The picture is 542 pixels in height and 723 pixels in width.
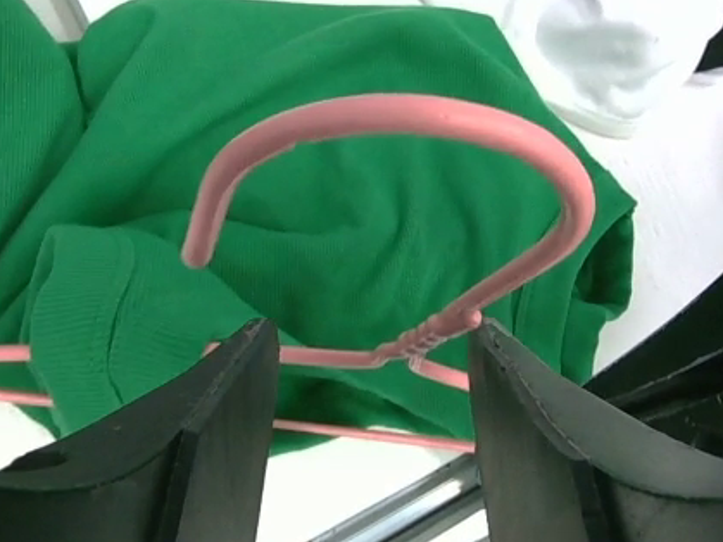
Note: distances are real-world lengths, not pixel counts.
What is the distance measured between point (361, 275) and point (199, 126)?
0.09 metres

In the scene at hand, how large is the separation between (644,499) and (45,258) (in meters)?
0.23

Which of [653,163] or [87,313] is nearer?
[87,313]

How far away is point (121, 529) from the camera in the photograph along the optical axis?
6.3 centimetres

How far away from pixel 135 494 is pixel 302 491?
10.26 inches

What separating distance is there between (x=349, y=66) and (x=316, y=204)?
0.223 feet

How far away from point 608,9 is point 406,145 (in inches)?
5.42

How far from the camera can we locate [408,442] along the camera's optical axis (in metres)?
0.33

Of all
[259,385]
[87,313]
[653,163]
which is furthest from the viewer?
[653,163]

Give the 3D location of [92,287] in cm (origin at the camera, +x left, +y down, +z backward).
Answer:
(9.1, 0.5, -22.8)

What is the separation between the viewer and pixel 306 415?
0.969 feet

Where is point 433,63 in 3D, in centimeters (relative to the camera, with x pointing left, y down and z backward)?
(-3.5, -10.1, -32.5)

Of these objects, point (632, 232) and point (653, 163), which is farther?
point (653, 163)

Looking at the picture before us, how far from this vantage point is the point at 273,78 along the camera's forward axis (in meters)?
0.28

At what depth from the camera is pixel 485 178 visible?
33.7 cm

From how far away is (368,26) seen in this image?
0.999 feet

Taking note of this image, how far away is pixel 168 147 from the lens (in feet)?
0.87

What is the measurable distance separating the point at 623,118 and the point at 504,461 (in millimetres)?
314

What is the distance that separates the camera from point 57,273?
0.749 ft

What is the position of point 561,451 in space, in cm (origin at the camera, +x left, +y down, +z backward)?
(-2.3, 2.1, -7.9)

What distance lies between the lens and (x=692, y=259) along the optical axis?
404mm

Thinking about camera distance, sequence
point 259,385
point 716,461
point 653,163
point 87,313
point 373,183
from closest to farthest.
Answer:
point 716,461, point 259,385, point 87,313, point 373,183, point 653,163

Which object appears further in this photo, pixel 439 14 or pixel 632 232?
pixel 632 232
